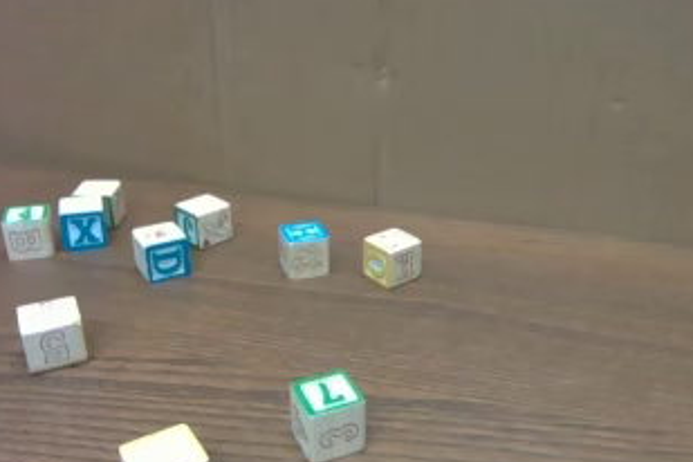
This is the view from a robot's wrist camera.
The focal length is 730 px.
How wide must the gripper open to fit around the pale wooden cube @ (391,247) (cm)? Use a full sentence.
Width-wise, the pale wooden cube @ (391,247) comes in at 4.0 centimeters.
